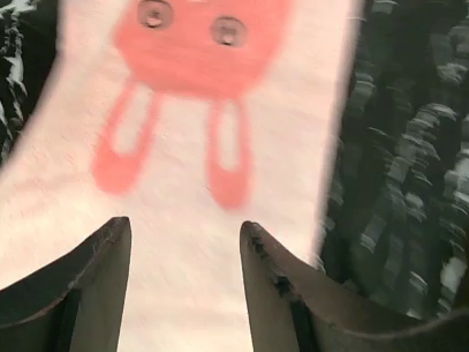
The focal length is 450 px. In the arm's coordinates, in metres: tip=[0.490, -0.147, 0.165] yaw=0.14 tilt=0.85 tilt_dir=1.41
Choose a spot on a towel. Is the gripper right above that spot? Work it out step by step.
Towel: pixel (189, 126)
Where the gripper would land: (109, 188)
Error right in the image ≈ 0.055 m
Error up in the image ≈ 0.042 m
Image right, in the arm's axes = (cos(yaw), sin(yaw)) = (cos(0.14), sin(0.14)) = (0.990, 0.140)
Image up, in the arm's axes = (-sin(yaw), cos(yaw)) = (-0.140, 0.990)
Move = error right * image right + error up * image up = 0.055 * (0.990, 0.140) + 0.042 * (-0.140, 0.990) = (0.049, 0.049) m
New position = tip + move = (0.490, -0.147) + (0.049, 0.049) = (0.539, -0.098) m
Length of the move = sqrt(0.049^2 + 0.049^2) = 0.069 m
Lined up (within 0.02 m)? 0.069 >= 0.02, so no
